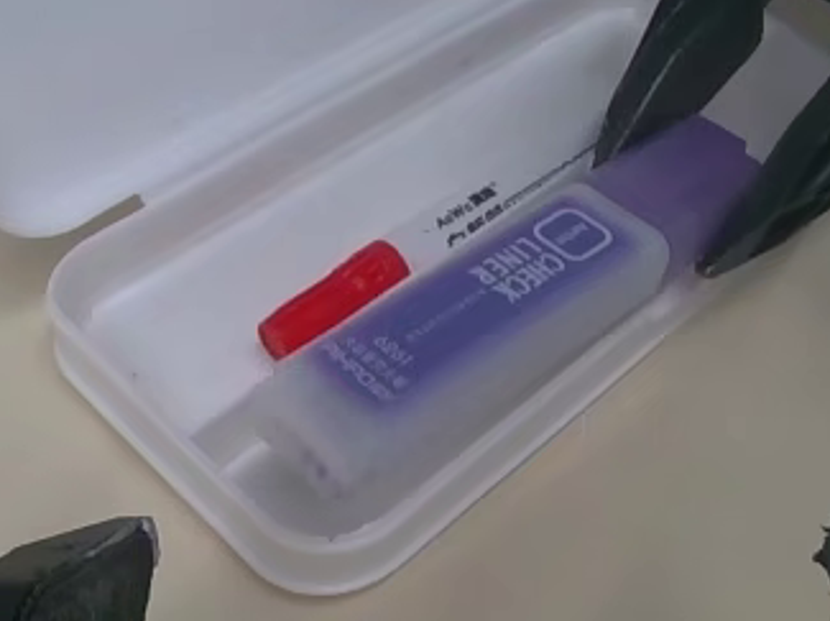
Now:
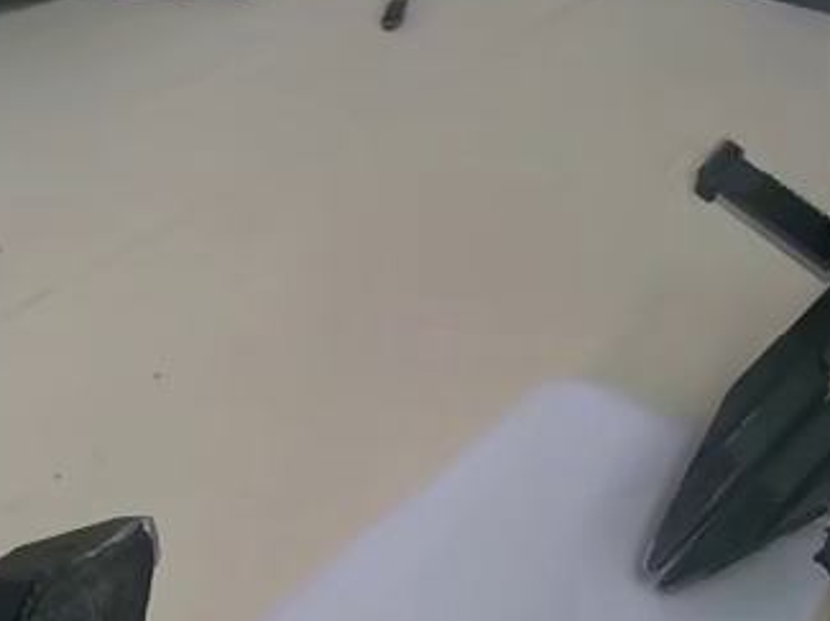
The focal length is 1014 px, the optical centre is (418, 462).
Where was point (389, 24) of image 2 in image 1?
out of view
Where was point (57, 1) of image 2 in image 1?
out of view
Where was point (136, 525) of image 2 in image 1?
on the gripper
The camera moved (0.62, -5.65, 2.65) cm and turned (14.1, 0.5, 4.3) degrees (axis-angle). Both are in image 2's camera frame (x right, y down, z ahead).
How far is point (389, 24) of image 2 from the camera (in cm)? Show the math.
In image 1: out of view, so can't triangulate
Depth by eye ~ 53.5 cm
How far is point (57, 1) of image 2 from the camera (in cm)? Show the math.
In image 1: out of view, so can't triangulate
Depth by eye ~ 52.9 cm
